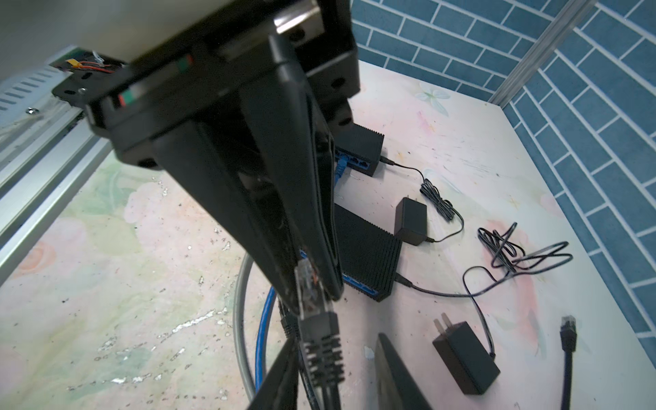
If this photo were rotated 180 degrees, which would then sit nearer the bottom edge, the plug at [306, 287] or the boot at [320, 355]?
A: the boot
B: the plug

B

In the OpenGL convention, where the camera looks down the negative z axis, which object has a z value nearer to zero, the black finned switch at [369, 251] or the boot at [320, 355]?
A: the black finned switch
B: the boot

B

